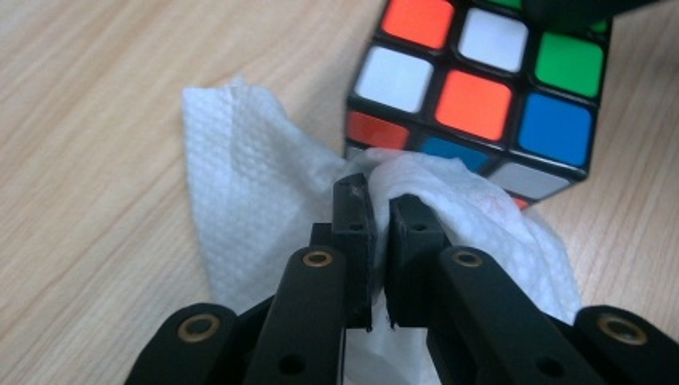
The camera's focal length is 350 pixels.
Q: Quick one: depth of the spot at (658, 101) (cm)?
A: 14.2 cm
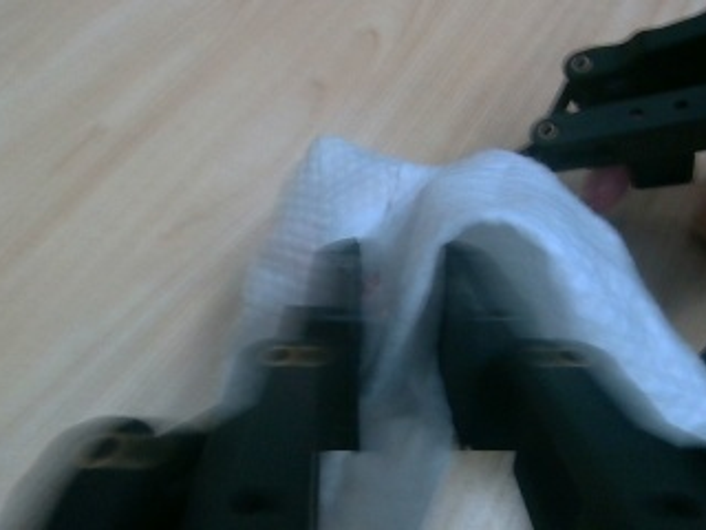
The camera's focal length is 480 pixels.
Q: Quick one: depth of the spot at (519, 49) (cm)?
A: 22.9 cm
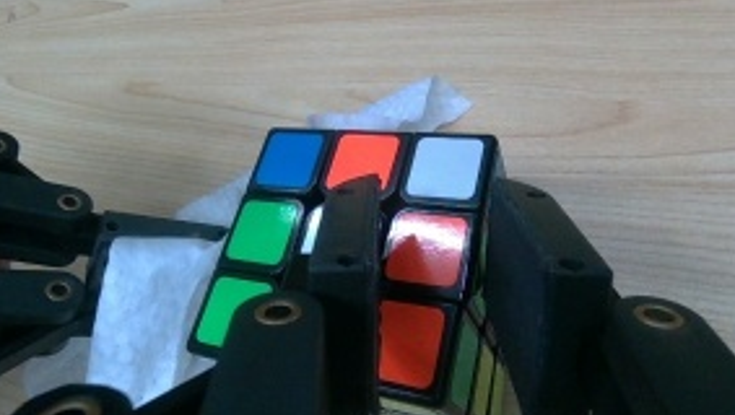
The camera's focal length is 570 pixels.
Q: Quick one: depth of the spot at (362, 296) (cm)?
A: 7.1 cm
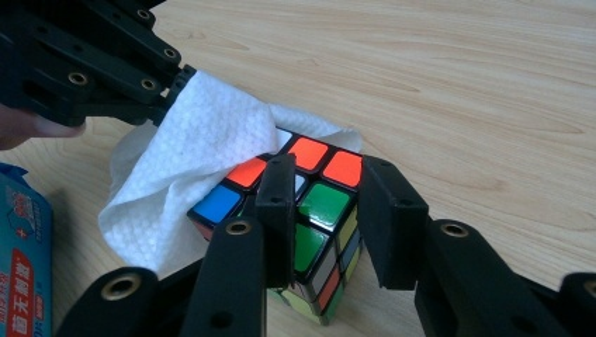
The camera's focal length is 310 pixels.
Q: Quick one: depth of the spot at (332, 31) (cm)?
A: 31.0 cm
